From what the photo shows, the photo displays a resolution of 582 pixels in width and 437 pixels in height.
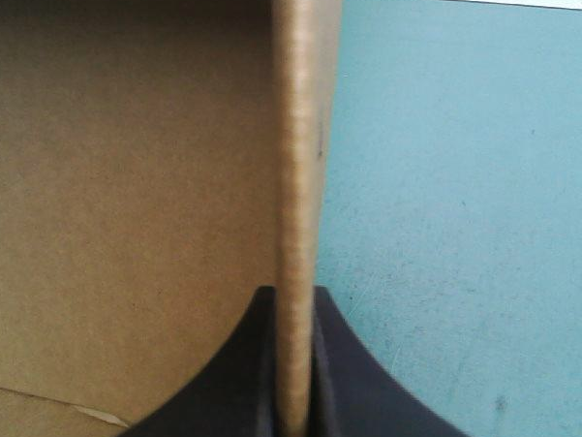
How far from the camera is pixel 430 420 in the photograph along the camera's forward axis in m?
0.07

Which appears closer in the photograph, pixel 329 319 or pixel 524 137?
pixel 329 319

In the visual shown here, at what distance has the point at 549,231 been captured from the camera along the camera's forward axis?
0.37 m

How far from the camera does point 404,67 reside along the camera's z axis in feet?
1.45

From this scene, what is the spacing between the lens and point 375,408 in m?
0.07

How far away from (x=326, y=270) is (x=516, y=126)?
0.20 m

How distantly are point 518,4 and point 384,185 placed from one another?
9.08 inches

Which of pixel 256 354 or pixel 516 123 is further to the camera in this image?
pixel 516 123

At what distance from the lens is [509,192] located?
1.261 ft

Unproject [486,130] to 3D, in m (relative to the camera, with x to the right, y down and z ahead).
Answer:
(0.166, -0.075, 0.407)

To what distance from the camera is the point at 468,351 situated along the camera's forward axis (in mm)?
345

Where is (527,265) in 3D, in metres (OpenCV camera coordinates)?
(0.175, 0.035, 0.362)

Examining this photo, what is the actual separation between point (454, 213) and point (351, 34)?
0.21 m

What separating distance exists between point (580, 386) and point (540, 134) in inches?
7.71

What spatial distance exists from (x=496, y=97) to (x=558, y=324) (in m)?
0.19

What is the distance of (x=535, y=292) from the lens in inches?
13.93

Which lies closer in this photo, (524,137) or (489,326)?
(489,326)

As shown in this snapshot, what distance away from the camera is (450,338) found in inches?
13.76

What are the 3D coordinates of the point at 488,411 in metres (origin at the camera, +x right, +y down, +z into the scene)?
(0.131, 0.128, 0.330)

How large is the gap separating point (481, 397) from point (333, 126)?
0.794 ft

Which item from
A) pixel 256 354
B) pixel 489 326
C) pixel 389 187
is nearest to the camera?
pixel 256 354

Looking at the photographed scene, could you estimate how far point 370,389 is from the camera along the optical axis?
0.254 ft

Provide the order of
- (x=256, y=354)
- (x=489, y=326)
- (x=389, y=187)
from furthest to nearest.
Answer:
1. (x=389, y=187)
2. (x=489, y=326)
3. (x=256, y=354)
